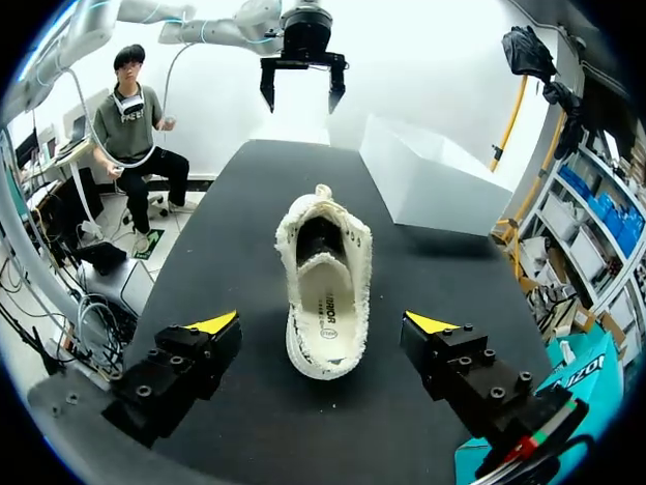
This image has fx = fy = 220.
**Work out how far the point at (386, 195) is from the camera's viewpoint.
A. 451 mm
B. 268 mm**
A.

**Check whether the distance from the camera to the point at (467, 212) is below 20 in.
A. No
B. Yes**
B.

